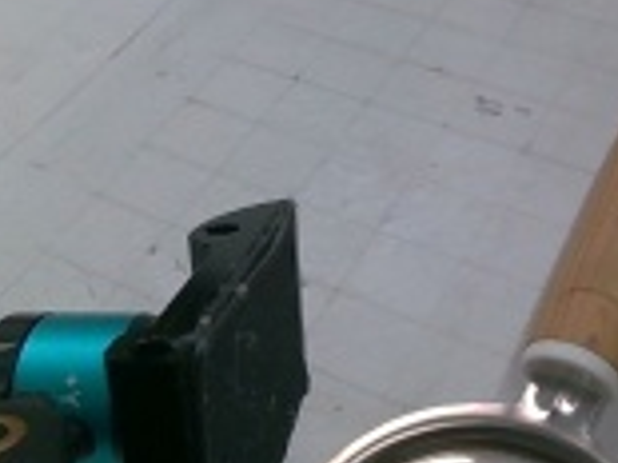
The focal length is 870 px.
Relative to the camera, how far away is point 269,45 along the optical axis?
26.4cm

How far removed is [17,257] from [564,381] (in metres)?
0.136

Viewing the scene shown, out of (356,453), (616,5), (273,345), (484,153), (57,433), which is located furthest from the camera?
(616,5)

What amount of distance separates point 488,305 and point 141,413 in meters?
0.130

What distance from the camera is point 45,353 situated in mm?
84

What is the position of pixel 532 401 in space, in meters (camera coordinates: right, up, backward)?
(0.044, -0.033, -0.165)

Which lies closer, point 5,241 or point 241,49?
point 5,241

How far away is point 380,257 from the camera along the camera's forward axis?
8.17 inches

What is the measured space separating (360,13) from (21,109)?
0.332ft

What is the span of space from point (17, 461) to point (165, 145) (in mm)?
180

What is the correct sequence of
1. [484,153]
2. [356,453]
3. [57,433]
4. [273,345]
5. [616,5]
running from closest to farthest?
[57,433]
[273,345]
[356,453]
[484,153]
[616,5]

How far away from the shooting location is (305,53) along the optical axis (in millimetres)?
259

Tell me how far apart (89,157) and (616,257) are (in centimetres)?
14.2

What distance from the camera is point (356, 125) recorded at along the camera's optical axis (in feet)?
0.777

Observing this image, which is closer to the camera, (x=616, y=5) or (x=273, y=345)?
(x=273, y=345)

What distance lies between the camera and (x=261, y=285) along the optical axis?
9.3 centimetres

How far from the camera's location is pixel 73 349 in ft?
0.276

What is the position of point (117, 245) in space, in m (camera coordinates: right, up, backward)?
(-0.045, -0.003, -0.223)

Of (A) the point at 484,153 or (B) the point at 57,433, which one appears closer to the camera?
(B) the point at 57,433

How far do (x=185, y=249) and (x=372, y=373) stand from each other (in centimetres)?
5.9

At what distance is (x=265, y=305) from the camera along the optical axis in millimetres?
95

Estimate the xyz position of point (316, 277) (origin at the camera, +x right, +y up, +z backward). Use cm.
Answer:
(0.3, -1.1, -20.7)

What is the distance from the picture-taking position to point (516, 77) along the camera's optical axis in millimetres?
240
